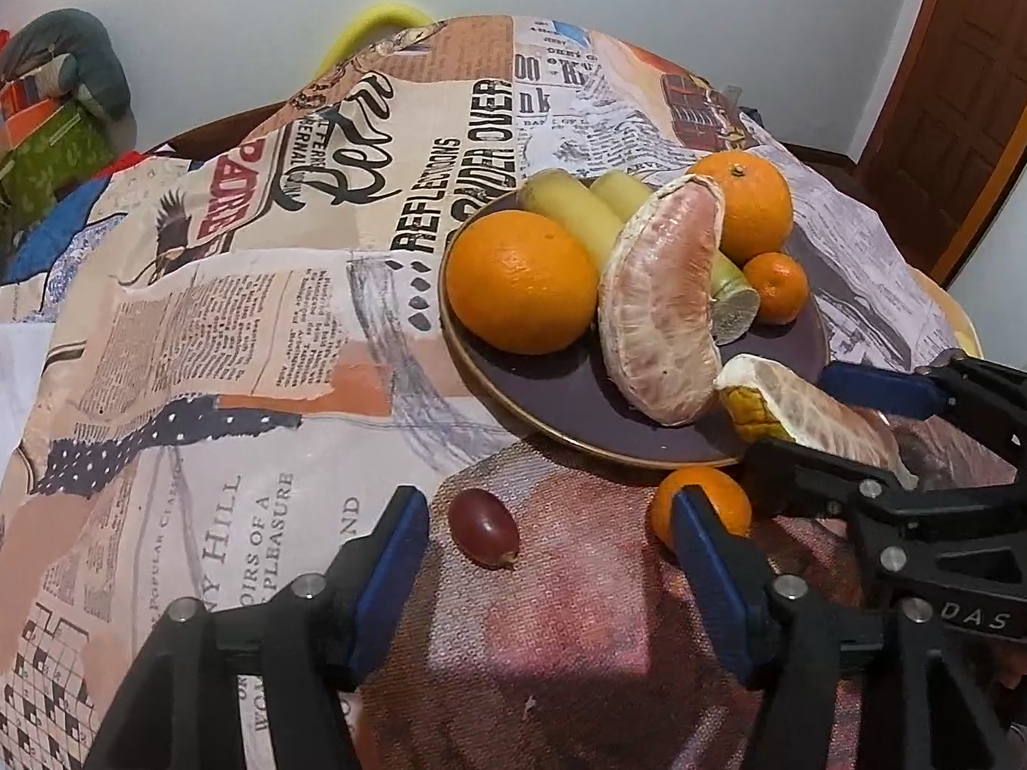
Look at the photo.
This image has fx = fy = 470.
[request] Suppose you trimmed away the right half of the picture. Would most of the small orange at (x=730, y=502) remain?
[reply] no
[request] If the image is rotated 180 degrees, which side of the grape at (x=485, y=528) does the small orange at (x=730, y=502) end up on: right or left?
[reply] left
